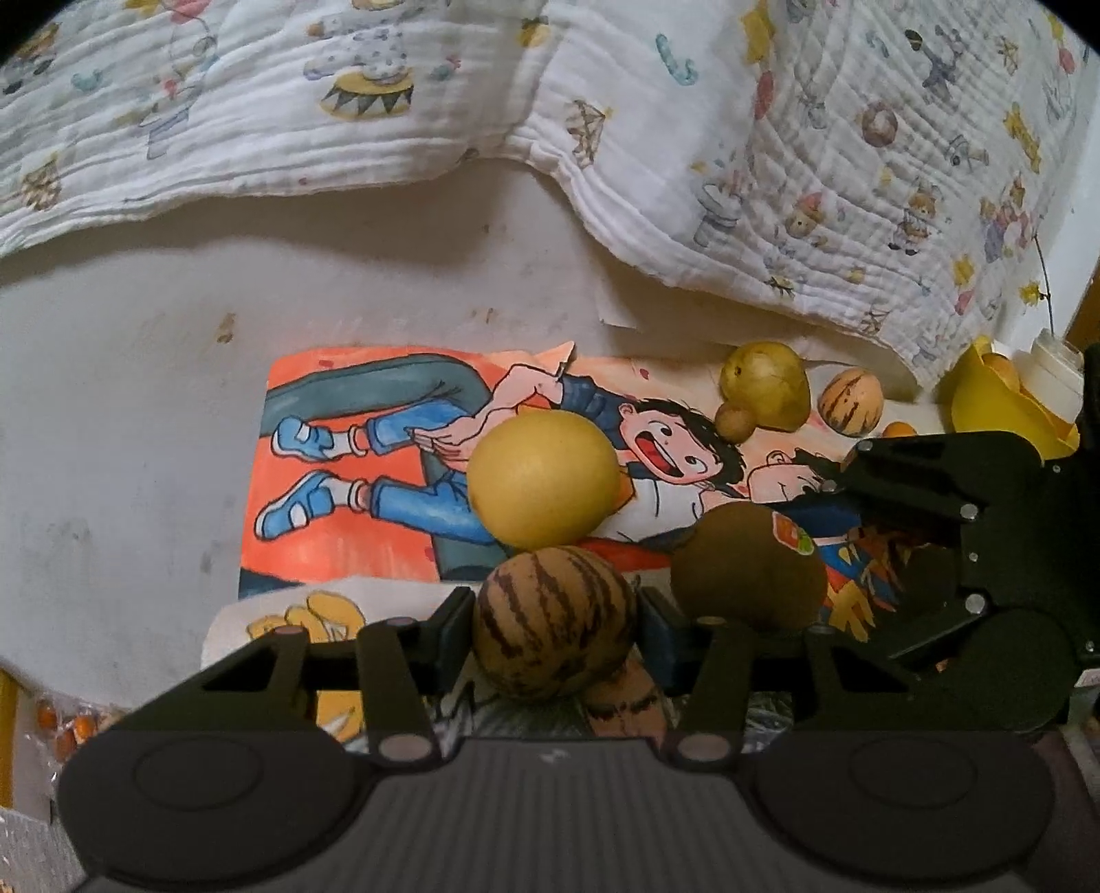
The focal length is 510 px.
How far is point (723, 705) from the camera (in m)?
0.069
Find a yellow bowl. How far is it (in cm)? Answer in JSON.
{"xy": [983, 404], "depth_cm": 35.2}
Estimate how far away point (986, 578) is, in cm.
11.6
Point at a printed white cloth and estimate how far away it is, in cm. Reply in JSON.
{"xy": [853, 165], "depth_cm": 22.6}
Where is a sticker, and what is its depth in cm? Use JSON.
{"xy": [784, 528], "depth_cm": 17.4}
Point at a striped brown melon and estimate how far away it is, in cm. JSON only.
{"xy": [555, 612], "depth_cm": 13.6}
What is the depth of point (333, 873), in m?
0.033
